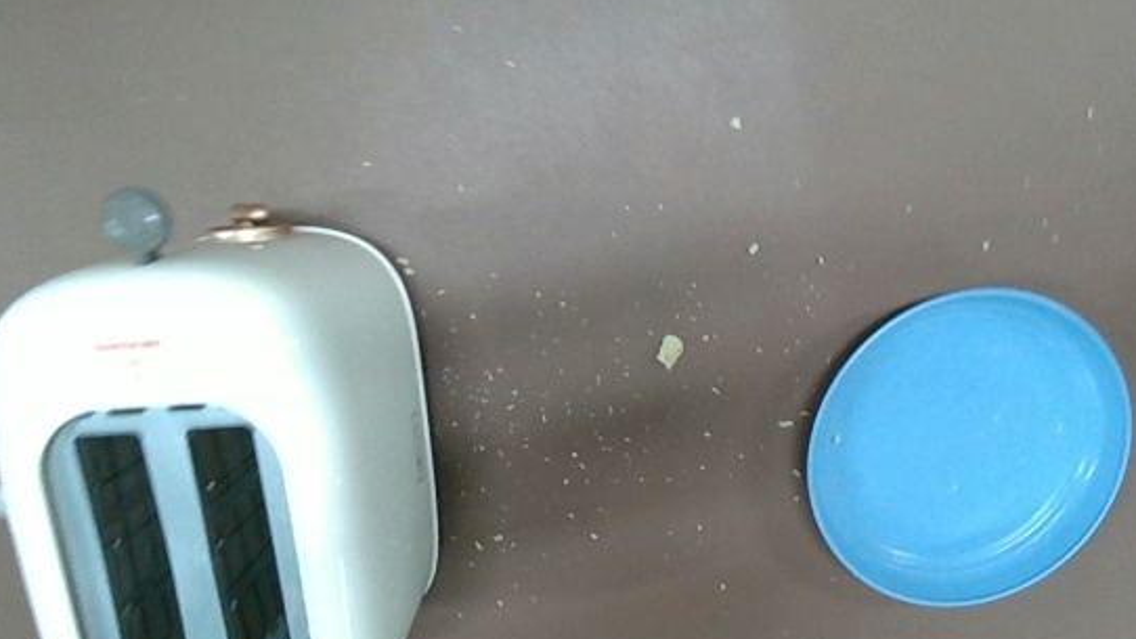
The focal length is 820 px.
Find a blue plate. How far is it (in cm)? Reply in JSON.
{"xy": [971, 436], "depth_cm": 49.4}
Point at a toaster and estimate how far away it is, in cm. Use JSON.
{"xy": [206, 411], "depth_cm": 30.1}
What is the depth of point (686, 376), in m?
0.476
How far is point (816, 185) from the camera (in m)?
0.454
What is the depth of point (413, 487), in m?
0.415
